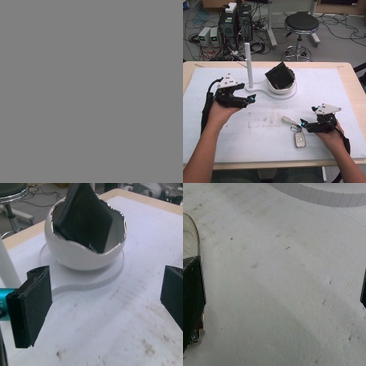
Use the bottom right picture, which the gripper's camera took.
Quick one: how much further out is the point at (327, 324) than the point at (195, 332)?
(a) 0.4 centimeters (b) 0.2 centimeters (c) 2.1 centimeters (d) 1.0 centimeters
(c)
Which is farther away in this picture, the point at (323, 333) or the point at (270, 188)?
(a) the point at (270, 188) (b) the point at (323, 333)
(a)
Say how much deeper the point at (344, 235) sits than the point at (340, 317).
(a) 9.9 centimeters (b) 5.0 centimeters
(b)
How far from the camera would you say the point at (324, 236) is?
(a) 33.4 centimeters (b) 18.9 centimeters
(b)
